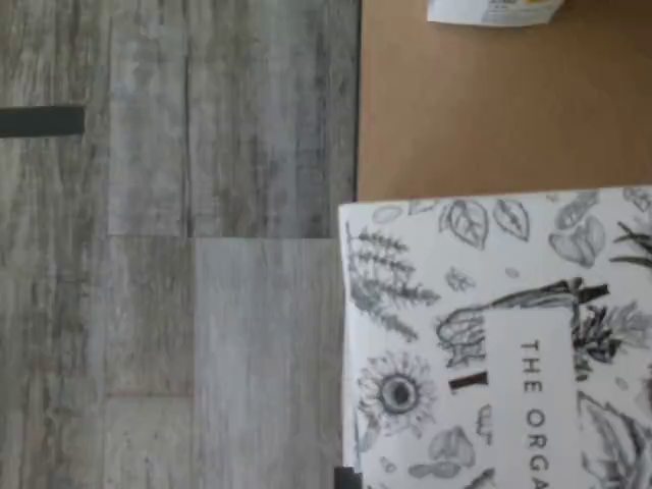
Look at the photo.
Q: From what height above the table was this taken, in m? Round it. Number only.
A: 0.30
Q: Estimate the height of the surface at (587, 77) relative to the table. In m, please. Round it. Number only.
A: 0.00
